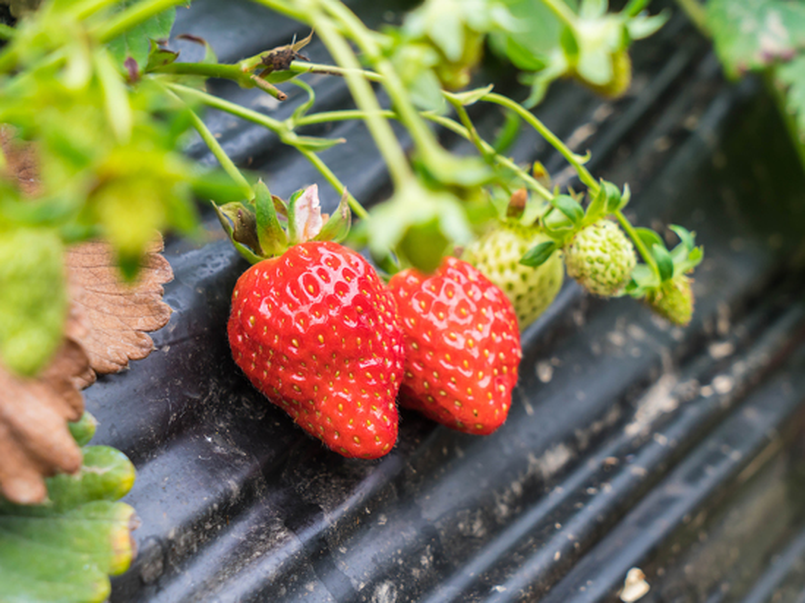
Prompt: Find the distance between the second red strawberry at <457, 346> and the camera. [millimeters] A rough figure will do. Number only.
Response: 171

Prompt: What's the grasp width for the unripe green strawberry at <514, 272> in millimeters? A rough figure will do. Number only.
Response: 20

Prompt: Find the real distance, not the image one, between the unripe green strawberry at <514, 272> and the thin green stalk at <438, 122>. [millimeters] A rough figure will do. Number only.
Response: 35

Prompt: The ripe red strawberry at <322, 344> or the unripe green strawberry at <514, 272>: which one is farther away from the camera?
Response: unripe green strawberry

